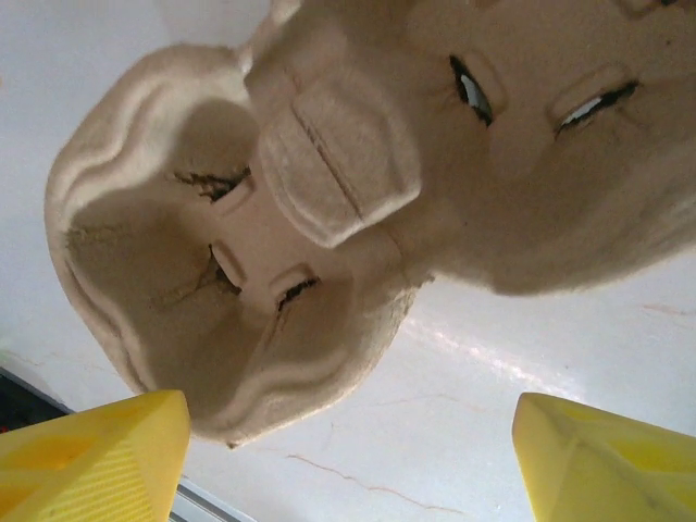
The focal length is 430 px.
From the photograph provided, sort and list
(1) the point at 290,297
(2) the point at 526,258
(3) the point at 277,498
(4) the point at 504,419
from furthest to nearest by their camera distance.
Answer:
(3) the point at 277,498 > (4) the point at 504,419 > (1) the point at 290,297 > (2) the point at 526,258

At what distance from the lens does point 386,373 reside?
20.4cm

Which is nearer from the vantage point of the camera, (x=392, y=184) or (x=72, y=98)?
(x=392, y=184)

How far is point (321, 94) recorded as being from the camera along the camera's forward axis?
0.10 metres

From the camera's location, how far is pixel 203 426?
12.8 cm

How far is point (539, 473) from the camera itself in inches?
3.25

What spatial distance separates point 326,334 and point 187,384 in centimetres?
5.0

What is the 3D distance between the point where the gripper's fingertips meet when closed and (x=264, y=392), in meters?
0.04

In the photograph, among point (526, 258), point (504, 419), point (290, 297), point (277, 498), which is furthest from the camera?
point (277, 498)

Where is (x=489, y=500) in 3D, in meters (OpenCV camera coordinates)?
(0.069, 0.114, 0.202)

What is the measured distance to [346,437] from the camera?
0.22 metres

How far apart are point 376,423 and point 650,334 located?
0.12 m

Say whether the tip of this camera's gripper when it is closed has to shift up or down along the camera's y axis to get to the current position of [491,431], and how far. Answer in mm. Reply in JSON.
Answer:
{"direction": "down", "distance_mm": 43}

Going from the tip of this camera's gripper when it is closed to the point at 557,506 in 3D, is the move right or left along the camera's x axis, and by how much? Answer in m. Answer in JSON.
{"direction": "right", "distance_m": 0.037}

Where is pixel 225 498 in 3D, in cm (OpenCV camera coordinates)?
(-7.7, 15.2, 27.0)

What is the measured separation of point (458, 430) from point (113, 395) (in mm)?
224

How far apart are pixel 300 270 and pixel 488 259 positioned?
0.241 feet

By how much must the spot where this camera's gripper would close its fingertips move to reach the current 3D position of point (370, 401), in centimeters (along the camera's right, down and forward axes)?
(1.1, 3.6, 11.7)

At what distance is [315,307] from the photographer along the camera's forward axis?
0.14m

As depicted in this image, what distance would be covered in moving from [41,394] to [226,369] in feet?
0.87

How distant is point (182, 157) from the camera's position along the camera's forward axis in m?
0.13

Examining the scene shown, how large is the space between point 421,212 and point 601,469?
0.06 metres

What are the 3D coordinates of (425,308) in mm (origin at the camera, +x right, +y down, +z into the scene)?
(35, 21, 188)

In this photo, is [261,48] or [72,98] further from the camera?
[72,98]

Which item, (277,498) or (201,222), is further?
(277,498)

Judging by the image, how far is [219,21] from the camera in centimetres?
18.7

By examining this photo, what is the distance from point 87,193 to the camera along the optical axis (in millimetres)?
129
